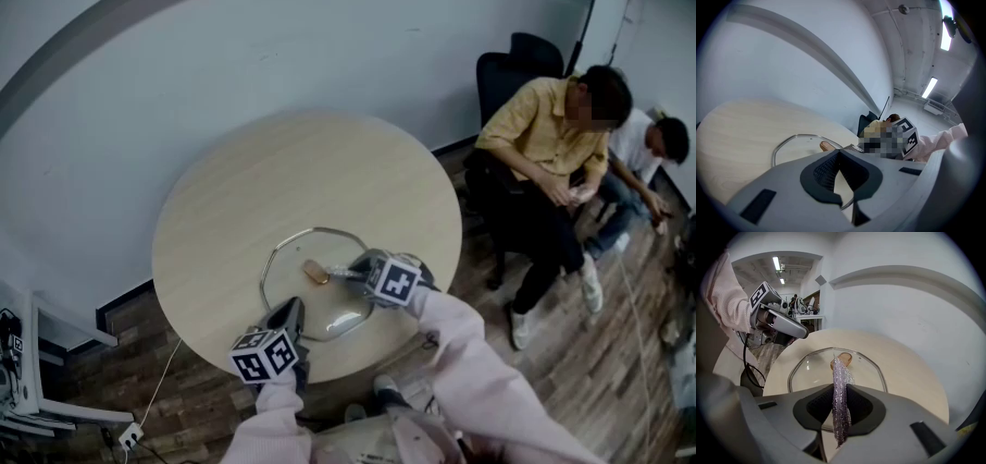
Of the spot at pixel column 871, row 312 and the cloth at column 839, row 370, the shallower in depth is the cloth at column 839, row 370.
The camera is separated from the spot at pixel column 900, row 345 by 22 in.
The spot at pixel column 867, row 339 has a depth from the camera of 20 in.
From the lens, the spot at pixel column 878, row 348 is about 16 in away.
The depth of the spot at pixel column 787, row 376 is 7 in.
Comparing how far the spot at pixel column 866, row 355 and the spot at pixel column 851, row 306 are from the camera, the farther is the spot at pixel column 851, row 306.
